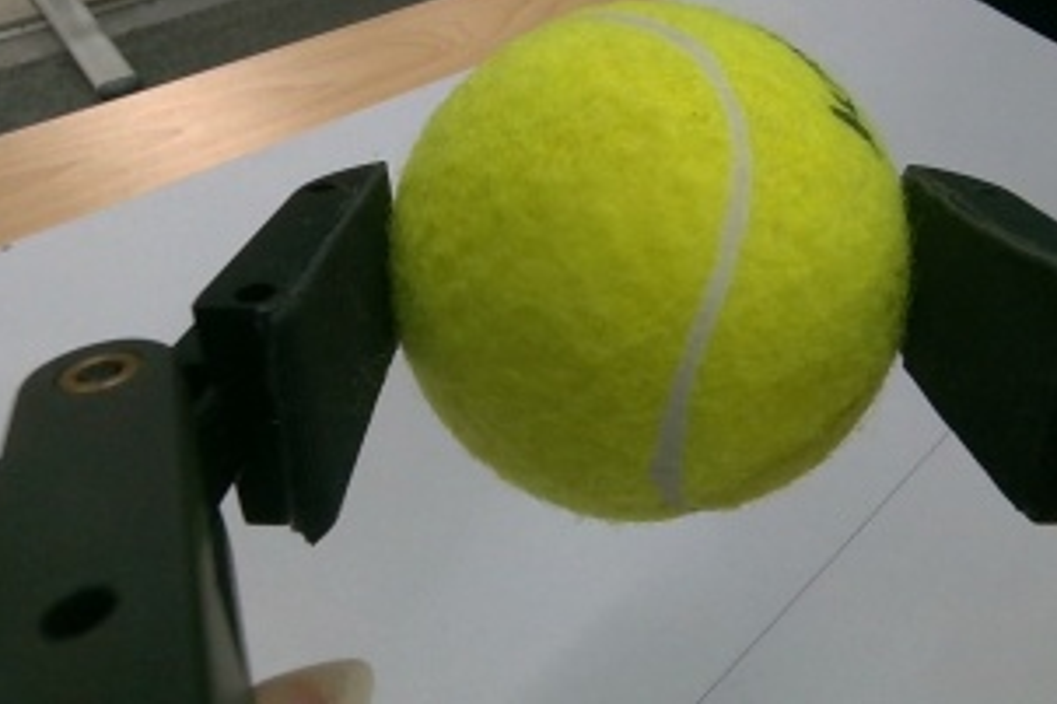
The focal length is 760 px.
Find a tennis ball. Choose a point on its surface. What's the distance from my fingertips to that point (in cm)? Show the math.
Where the fingertips would meet: pixel (627, 250), depth ≈ 10.8 cm
Tennis ball: pixel (649, 239), depth ≈ 6.6 cm
Ahead = object depth - fingertip depth = 6.6 - 10.8 = -4.2 cm
Right of the fingertips ≈ 0.0 cm
Down from the fingertips ≈ 0.1 cm
Total distance = sqrt(ahead^2 + right^2 + down^2) = sqrt((-4.2)^2 + 0.0^2 + 0.1^2) = 4.2 cm
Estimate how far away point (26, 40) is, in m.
1.473
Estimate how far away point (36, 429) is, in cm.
6.4
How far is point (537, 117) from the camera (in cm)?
7.1
